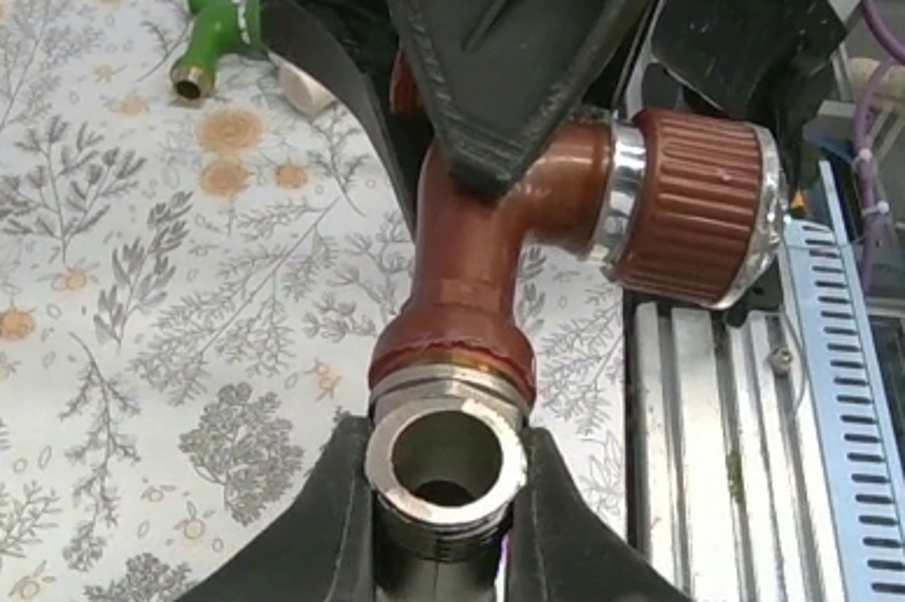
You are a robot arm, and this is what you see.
The estimated width of the ribbed knob is 2.7 centimeters.
